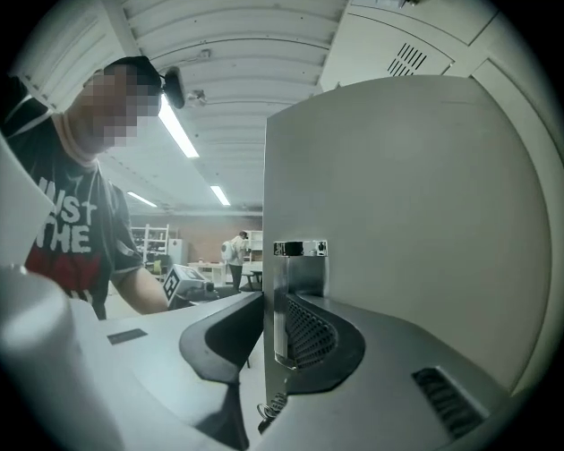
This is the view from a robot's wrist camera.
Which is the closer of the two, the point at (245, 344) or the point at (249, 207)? The point at (245, 344)
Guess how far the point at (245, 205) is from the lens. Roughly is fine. Approx. 4.8 meters
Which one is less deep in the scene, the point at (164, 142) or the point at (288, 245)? The point at (288, 245)
